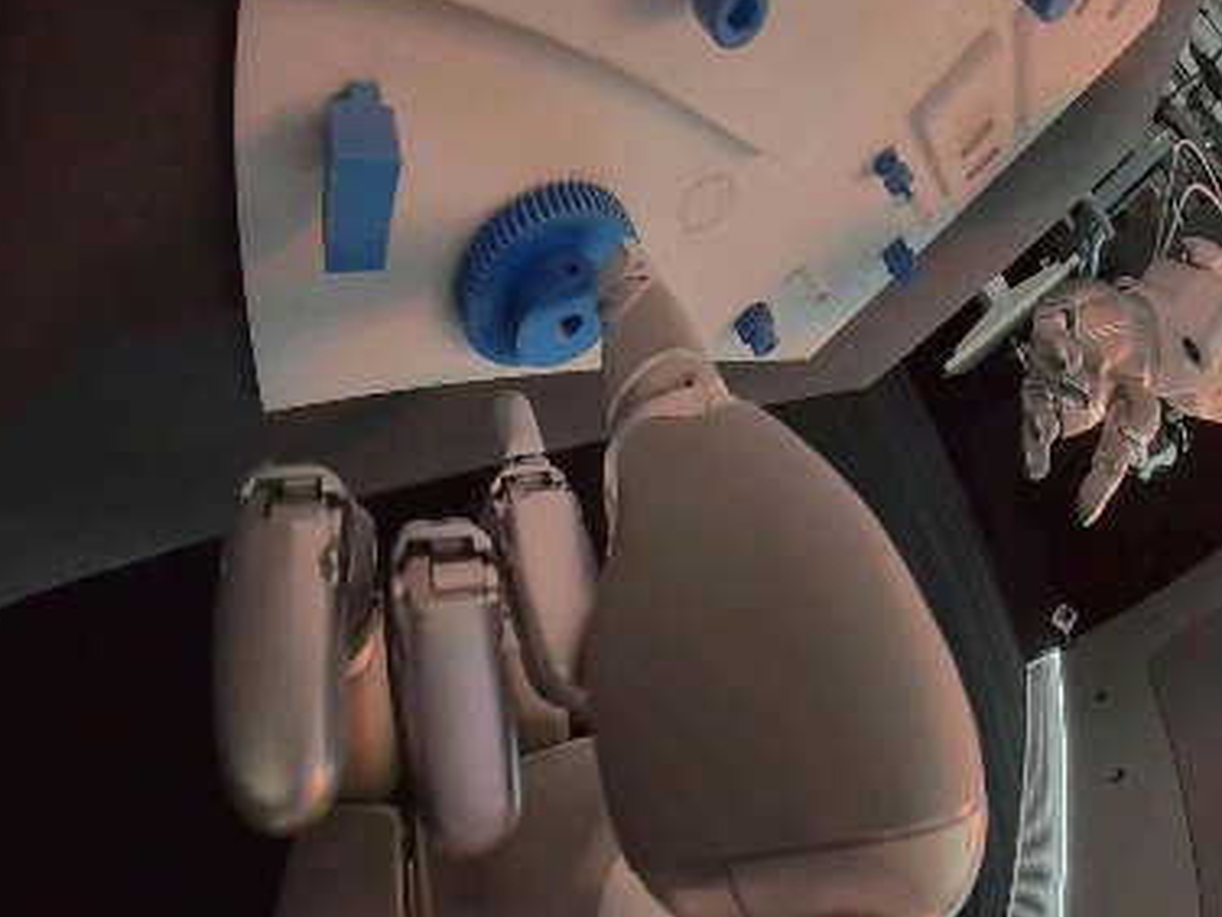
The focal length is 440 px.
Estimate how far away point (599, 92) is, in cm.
9.3
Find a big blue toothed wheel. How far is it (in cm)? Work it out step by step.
Pixel: (528, 281)
Opposite edges: (508, 366), (568, 181)
Span in the image = √((568 - 508)² + (366 - 181)²) = 194 px
Real span ≈ 5.3 cm
Distance from the camera = focal length · real span / span in the image = 440 · 5.3 / 194 = 12.0 cm
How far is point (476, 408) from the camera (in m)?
0.193
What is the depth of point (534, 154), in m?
0.100
